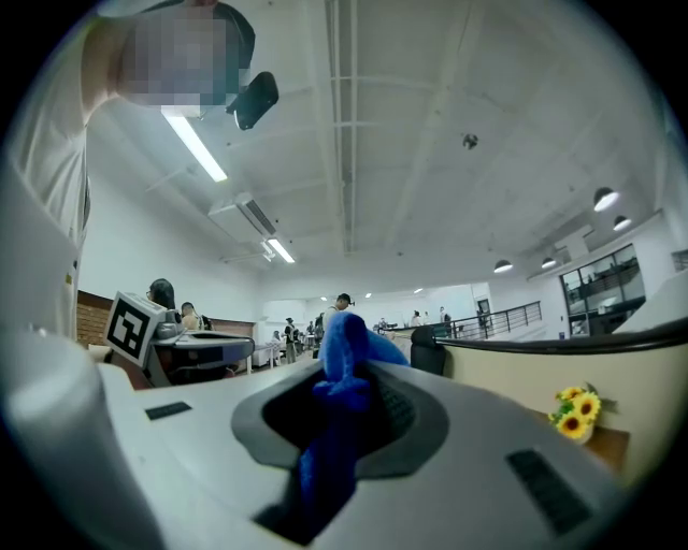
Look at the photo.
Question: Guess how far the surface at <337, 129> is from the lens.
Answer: Around 1.5 metres

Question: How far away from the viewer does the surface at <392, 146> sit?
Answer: Around 2.0 metres

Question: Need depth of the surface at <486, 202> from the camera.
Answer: Around 2.8 metres

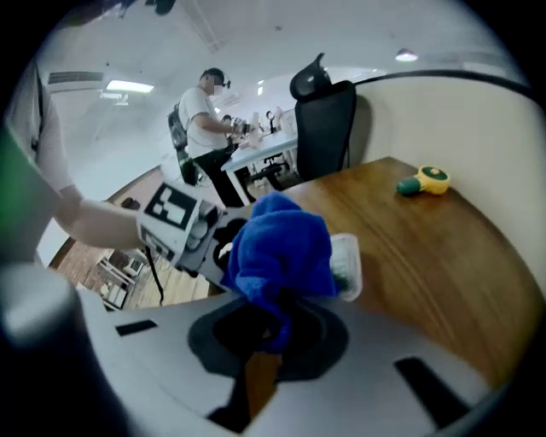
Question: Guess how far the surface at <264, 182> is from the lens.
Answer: Around 2.4 metres

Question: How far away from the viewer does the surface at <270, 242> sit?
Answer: Around 0.1 metres

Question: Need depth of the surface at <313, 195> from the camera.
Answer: Around 0.3 metres

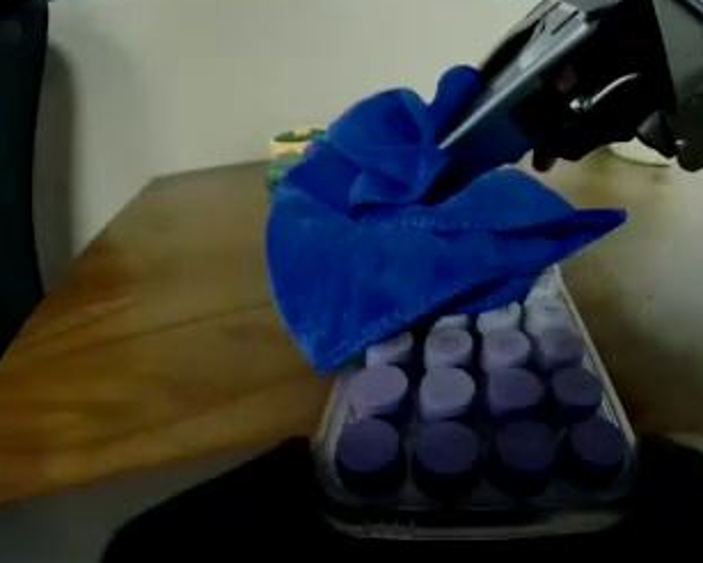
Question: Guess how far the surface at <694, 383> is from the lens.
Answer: Around 0.1 metres

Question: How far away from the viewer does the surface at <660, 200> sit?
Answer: Around 0.3 metres

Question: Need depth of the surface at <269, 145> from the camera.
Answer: Around 0.5 metres

